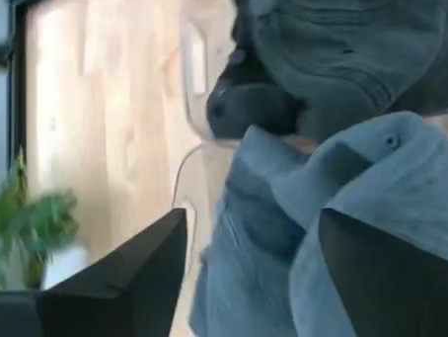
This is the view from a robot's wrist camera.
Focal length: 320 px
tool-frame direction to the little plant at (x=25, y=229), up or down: Down.
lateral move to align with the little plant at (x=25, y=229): Left: 23 centimeters.
